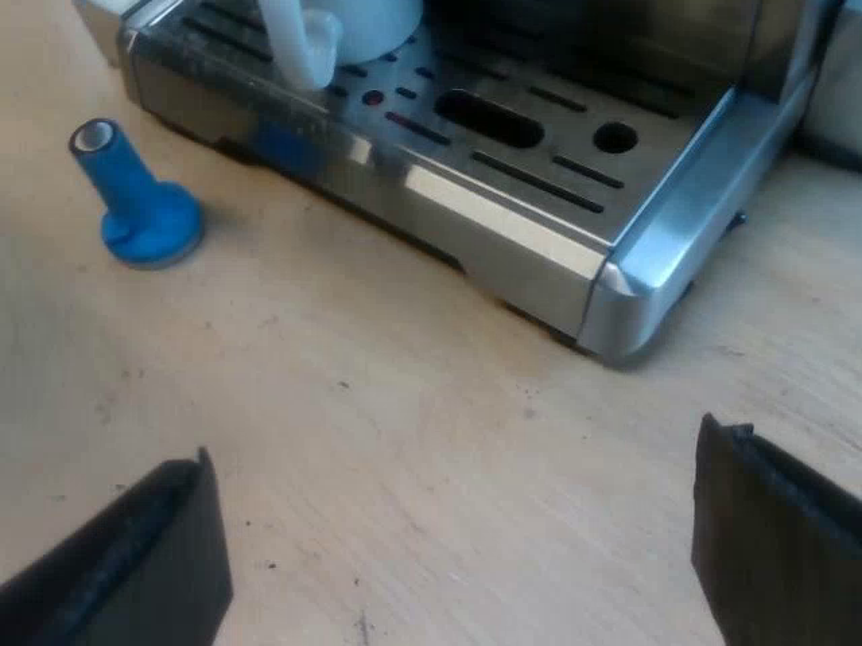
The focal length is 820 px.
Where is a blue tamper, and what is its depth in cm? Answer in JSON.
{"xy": [151, 222], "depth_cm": 41.0}
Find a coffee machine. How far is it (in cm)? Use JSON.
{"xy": [570, 148], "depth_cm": 36.2}
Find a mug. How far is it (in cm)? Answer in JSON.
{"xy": [315, 34], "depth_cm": 36.5}
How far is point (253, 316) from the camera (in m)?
0.404
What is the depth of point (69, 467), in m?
0.367
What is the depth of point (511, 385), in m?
0.370
